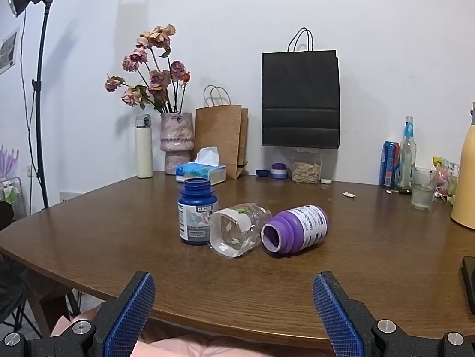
Question: Given that the blue-capped bottle near column 408, row 148 won't move, must the purple-capped bottle near column 293, row 230 go left or right to reach it?
Answer: Right

Question: If the gripper picked up the blue-capped bottle near column 408, row 148, would it bring it closer to the camera or farther from the camera to place it at the purple-capped bottle near column 293, row 230?
Answer: Closer

Question: To reach the tissue box near column 189, row 169, does the blue-capped bottle near column 408, row 148 need to go left or right, judging by the image?
Answer: Left

Question: Would you say the purple-capped bottle near column 293, row 230 is wider than 40 mm? Answer yes or no.
Answer: Yes

Question: Answer farther or closer: relative to the camera, which way must the tissue box near column 189, row 169 move to reach the purple-capped bottle near column 293, row 230?
Answer: Closer

Question: Given the purple-capped bottle near column 293, row 230, is the tissue box near column 189, row 169 down or up from it in the picture?
Answer: Up

